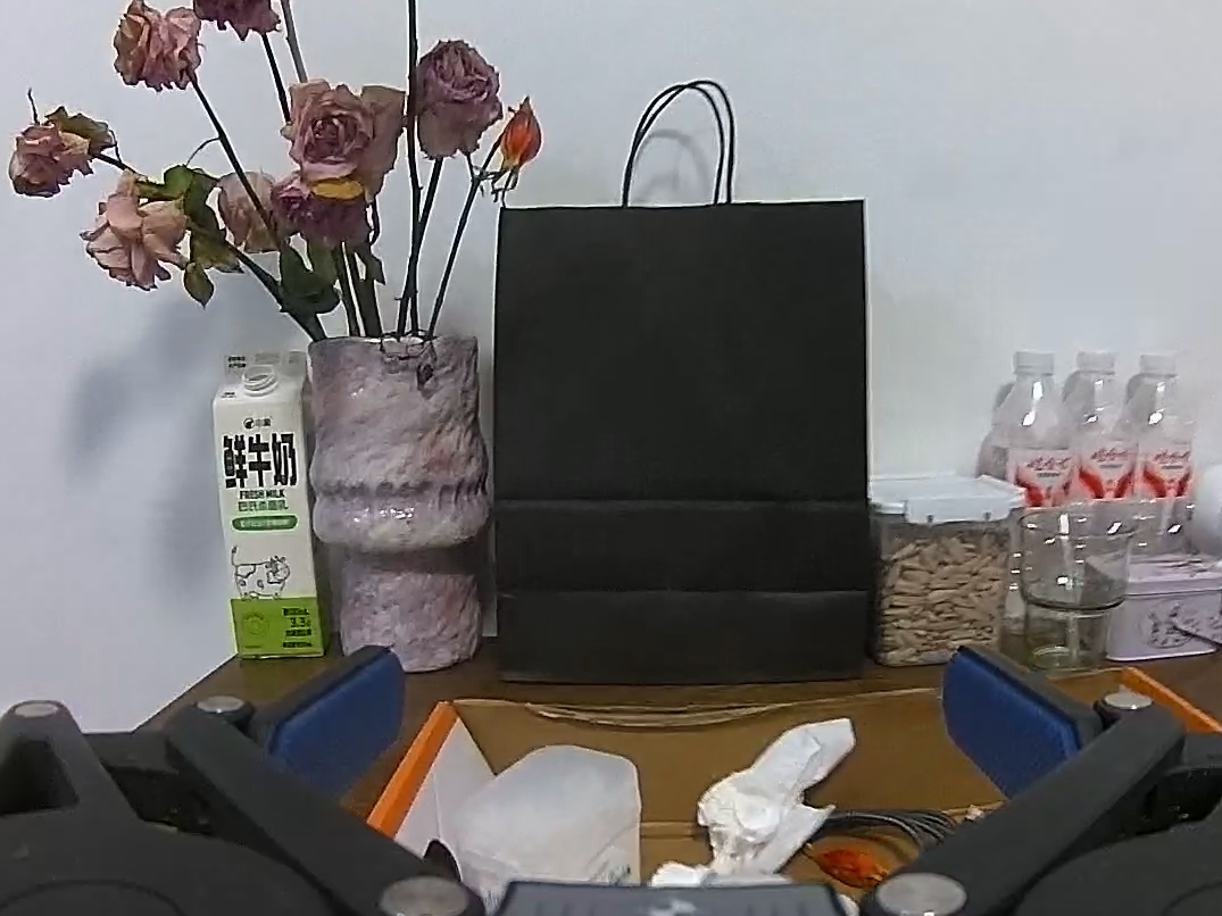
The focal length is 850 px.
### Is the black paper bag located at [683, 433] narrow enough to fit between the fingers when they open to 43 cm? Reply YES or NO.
YES

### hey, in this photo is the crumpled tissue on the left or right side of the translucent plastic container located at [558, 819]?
right

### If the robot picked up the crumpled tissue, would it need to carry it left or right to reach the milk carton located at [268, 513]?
left

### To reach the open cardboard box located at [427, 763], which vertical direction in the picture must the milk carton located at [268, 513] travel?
down

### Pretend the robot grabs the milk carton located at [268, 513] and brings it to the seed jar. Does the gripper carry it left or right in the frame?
right

